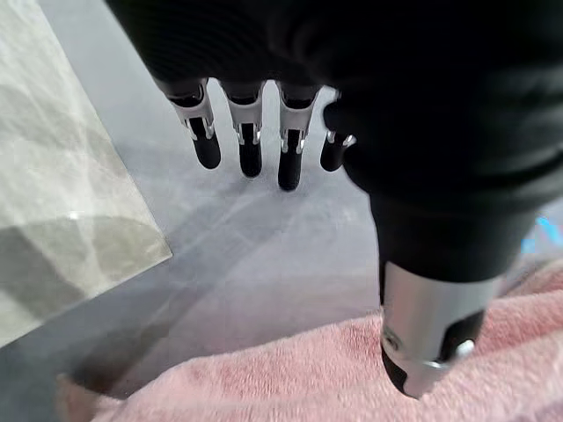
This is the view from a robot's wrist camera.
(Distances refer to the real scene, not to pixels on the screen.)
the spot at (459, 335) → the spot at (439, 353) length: 0.8 cm.
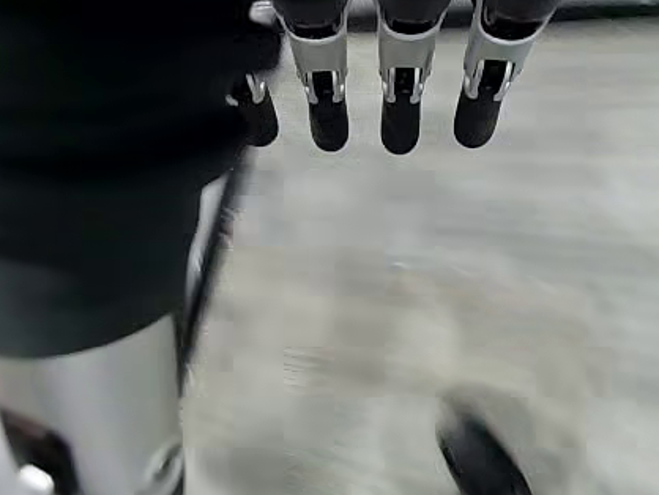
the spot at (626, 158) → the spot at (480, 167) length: 18.5 cm.
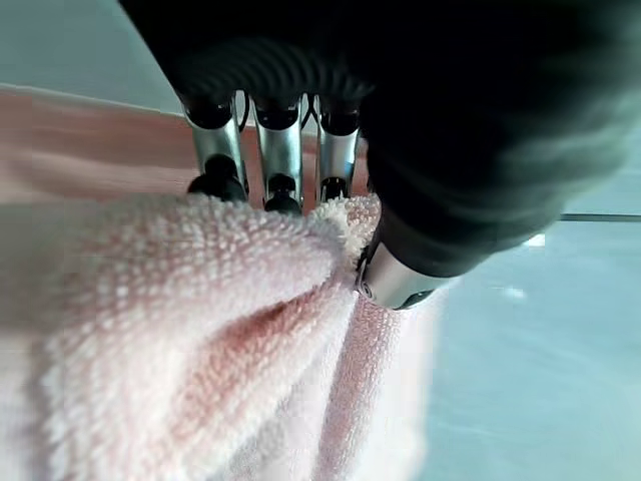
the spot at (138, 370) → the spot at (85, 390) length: 1.2 cm.
